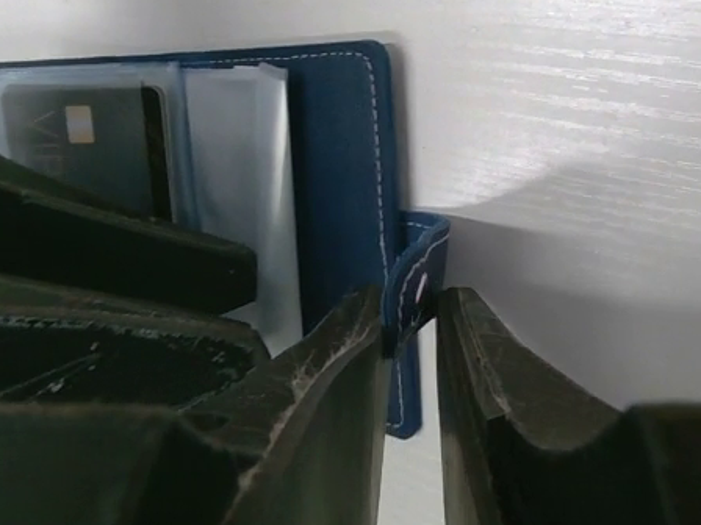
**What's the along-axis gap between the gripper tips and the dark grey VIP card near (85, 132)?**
6.8 cm from the fingertips.

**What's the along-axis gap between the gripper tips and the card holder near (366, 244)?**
2.2 cm from the fingertips.

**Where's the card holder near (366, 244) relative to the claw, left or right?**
Hmm, left.

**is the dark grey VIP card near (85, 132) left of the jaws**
Yes.

